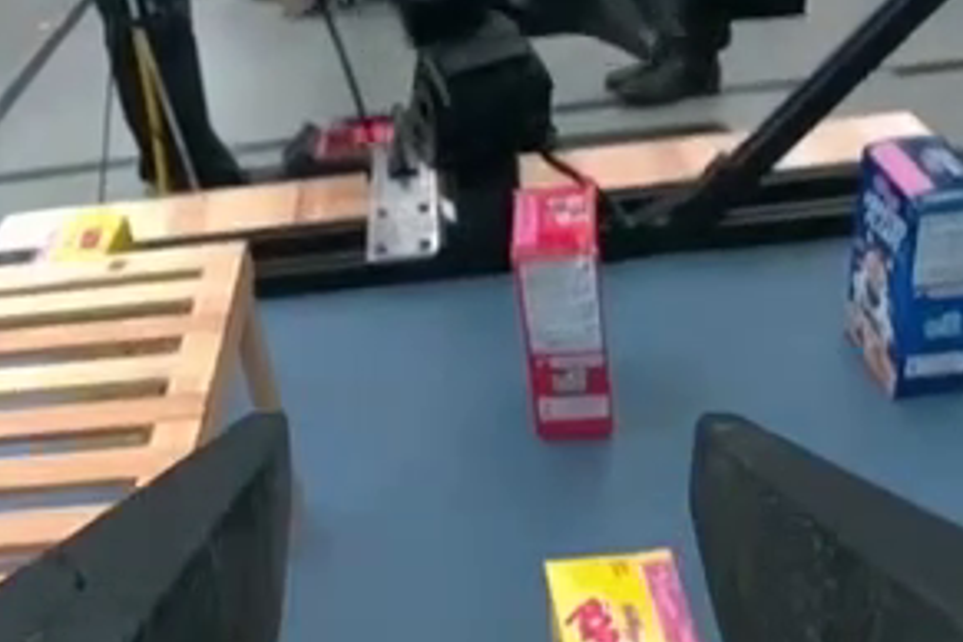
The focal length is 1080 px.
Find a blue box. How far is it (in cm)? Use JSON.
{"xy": [928, 200], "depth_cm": 52.0}
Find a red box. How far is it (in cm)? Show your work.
Position in the image: (554, 210)
Edges: (550, 187), (572, 437)
Size in pixels = sqrt((572 - 550)^2 + (437 - 187)^2) = 251 px
Physical size: about 13.6 cm
Depth = focal length * physical size / size in pixels = 1080 * 13.6 / 251 = 58.5 cm
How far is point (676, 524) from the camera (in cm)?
52.6
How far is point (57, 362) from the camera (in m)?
0.418
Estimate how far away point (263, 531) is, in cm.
9.0
